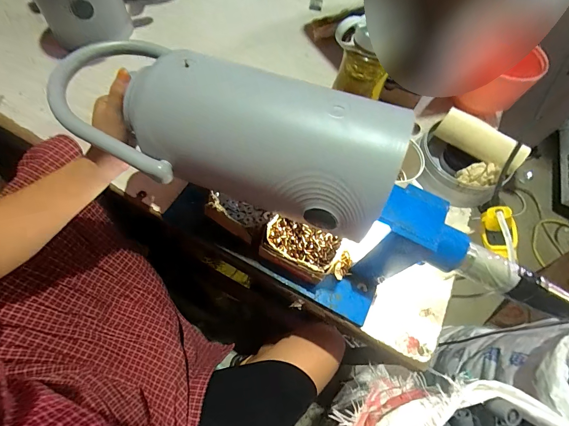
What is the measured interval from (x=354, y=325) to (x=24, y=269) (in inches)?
19.02

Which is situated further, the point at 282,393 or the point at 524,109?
the point at 524,109

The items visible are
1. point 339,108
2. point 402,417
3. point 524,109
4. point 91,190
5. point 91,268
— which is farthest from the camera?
point 524,109

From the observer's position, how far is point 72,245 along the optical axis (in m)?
0.472

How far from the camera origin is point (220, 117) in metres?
0.355

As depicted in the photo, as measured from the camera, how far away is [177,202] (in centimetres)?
51.1

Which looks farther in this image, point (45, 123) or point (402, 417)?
point (45, 123)

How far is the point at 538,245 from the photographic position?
141.3cm

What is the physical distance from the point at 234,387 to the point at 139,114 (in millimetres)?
464

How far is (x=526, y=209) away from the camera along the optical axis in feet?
4.794

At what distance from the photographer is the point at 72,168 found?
380mm

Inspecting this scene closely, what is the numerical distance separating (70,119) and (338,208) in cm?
32.7

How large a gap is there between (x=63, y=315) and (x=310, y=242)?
0.392 metres

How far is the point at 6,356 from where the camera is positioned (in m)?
0.394

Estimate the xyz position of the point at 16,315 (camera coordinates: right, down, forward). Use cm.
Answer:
(-37.3, 14.3, 41.1)

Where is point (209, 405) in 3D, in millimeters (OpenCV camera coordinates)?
(-123, 316, 495)

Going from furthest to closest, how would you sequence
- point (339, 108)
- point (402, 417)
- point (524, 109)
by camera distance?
point (524, 109) > point (402, 417) > point (339, 108)

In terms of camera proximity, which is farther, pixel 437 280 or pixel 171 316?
pixel 171 316

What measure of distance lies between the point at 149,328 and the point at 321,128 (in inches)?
18.17

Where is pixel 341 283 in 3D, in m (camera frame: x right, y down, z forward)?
(0.088, 0.108, 0.469)

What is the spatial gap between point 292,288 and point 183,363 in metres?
0.241

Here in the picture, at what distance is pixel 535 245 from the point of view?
4.640 ft

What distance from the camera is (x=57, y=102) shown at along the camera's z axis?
1.157ft
